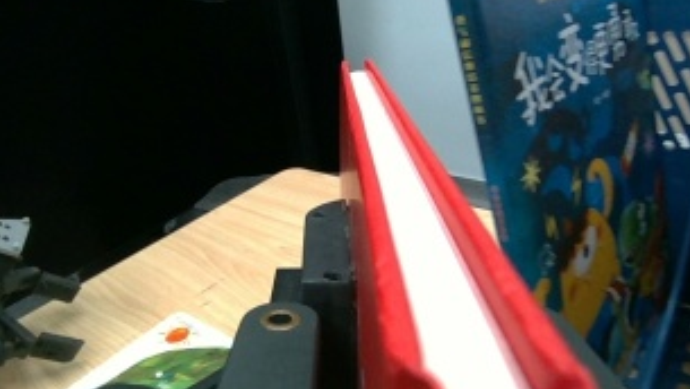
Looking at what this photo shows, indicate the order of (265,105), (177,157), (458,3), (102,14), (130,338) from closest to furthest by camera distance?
1. (458,3)
2. (130,338)
3. (102,14)
4. (177,157)
5. (265,105)

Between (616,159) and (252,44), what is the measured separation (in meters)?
1.600

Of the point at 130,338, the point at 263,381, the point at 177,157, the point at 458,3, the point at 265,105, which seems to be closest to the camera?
the point at 263,381

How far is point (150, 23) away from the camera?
4.794 ft

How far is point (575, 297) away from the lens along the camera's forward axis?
28.2cm

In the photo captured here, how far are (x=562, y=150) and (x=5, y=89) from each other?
1352mm

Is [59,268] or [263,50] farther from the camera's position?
[263,50]

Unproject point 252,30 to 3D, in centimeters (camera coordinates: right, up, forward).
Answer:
(-32.6, 57.5, 173.2)

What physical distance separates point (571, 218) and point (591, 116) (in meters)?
0.063

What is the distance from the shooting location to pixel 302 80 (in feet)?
5.670

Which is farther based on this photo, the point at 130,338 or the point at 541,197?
the point at 130,338

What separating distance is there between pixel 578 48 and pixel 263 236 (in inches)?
16.77

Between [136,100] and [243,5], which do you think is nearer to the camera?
[136,100]

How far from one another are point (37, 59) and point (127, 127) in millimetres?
312

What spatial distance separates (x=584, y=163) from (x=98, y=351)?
443 mm

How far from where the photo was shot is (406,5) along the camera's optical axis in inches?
66.20

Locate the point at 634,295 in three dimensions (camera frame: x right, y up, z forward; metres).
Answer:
(0.205, -0.072, 0.350)

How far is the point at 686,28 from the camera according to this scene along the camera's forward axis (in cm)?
33.9

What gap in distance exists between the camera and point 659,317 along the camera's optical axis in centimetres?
39.3

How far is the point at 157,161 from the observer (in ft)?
5.273

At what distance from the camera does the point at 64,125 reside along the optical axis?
52.36 inches

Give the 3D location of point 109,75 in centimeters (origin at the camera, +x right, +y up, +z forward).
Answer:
(-67.6, 34.1, 139.9)

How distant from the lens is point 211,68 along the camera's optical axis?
1667mm
